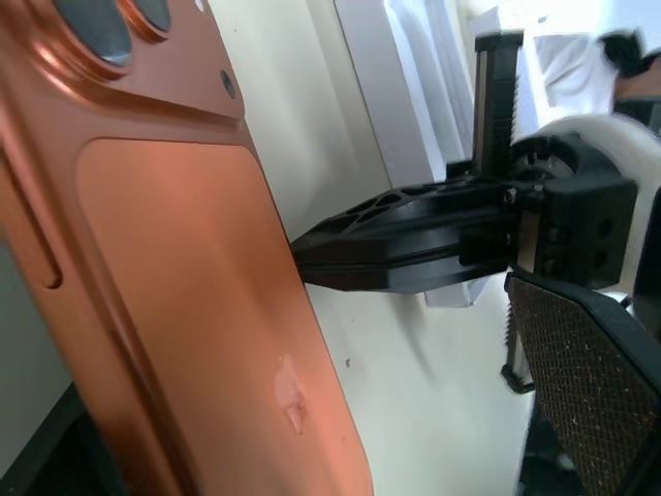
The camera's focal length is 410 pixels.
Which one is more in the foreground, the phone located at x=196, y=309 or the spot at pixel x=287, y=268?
the phone located at x=196, y=309
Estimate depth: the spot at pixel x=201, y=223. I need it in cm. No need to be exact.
8 centimeters
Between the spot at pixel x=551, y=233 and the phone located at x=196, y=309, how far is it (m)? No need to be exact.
0.10 meters
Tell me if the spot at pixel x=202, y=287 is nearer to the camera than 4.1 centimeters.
no
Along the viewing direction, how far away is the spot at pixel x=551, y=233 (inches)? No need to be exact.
5 inches
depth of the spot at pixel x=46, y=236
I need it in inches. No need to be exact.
2 inches
